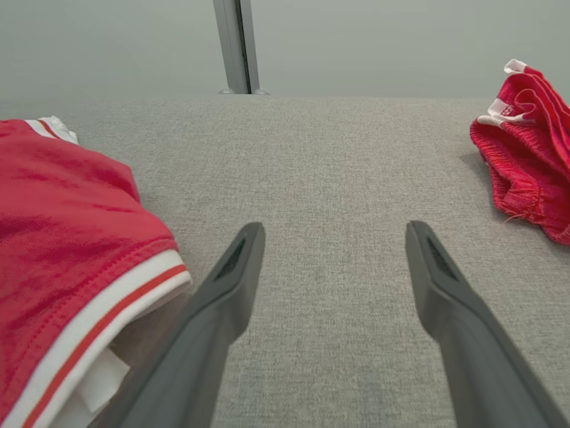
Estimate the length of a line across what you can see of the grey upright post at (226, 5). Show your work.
True size ≈ 6.6 cm
Edges: (214, 7), (250, 2)
Apparent size = √((250 − 214)² + (7 − 2)²) = 36 px
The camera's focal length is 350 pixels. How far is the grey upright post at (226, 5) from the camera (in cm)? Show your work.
Depth = focal length × true size / apparent size = 350 × 6.6 / 36 = 64.2 cm
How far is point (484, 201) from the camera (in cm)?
23.4
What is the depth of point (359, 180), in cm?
24.7
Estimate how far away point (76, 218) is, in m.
0.124
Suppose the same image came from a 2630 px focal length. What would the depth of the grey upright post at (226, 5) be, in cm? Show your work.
Depth = focal length × true size / apparent size = 2630 × 6.6 / 36 = 482.2 cm
